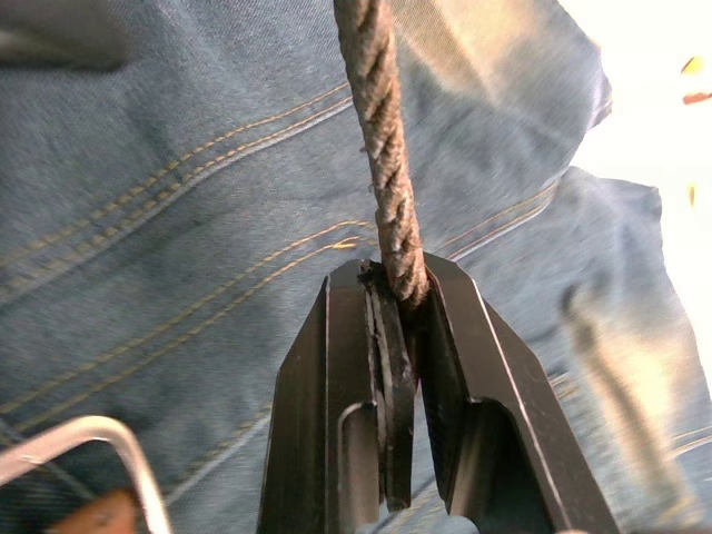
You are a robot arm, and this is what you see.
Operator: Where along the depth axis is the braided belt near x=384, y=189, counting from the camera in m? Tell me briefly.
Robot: It's about 0.069 metres away.
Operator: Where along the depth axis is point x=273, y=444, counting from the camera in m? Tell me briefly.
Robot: It's about 0.058 metres away.
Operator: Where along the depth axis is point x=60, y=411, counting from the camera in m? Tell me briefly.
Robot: It's about 0.116 metres away.
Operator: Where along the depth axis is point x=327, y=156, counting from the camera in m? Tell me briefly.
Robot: It's about 0.188 metres away.
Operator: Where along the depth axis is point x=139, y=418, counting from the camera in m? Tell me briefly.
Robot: It's about 0.125 metres away.
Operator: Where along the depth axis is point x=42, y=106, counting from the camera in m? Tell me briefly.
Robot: It's about 0.132 metres away.
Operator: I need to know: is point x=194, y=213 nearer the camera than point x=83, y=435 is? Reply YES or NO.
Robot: NO
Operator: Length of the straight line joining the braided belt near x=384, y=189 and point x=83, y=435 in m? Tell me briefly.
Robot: approx 0.106 metres
